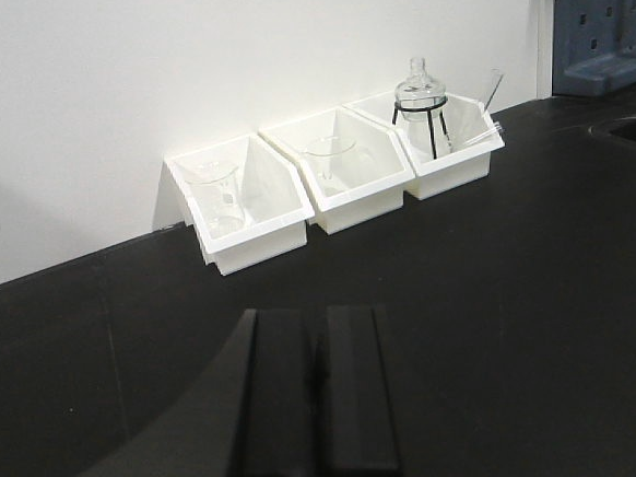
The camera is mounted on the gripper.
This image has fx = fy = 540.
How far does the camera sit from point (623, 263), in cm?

Maybe 62.1 cm.

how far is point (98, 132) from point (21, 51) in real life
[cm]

Somewhere around 14.2 cm.

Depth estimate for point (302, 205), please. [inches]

Roughly 28.2 in from the viewpoint.

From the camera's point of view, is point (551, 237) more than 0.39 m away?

Yes.

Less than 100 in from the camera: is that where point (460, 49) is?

Yes.

